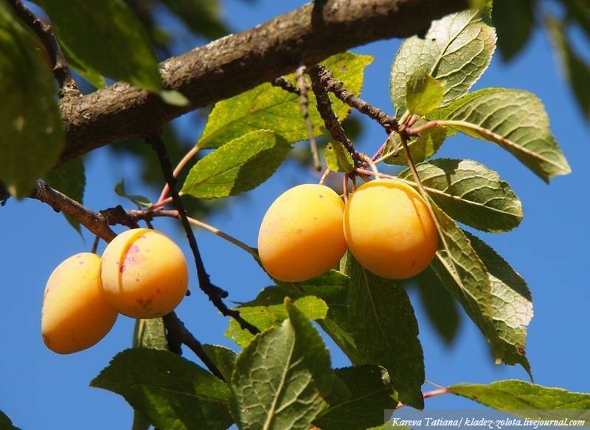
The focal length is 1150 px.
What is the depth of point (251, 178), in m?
0.480
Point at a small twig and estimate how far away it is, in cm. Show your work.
Location: (192, 242)
Opposite edges: (150, 136), (251, 332)
Size in pixels = sqrt((251 - 150)^2 + (332 - 136)^2) = 220 px
True size: about 8.5 cm
Depth = focal length * true size / size in pixels = 1150 * 8.5 / 220 = 44.4 cm
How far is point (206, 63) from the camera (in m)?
0.385
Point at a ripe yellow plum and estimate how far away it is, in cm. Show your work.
Location: (75, 306)
Opposite edges: (69, 353), (82, 253)
Size in pixels = sqrt((82 - 69)^2 + (353 - 253)^2) = 101 px
True size: about 3.9 cm
Depth = focal length * true size / size in pixels = 1150 * 3.9 / 101 = 44.4 cm
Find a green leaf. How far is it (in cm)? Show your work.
Location: (279, 107)
Opposite edges: (197, 142), (371, 61)
Size in pixels = sqrt((371 - 197)^2 + (142 - 61)^2) = 192 px
True size: about 8.0 cm
Depth = focal length * true size / size in pixels = 1150 * 8.0 / 192 = 47.9 cm
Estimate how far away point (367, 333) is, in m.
0.453
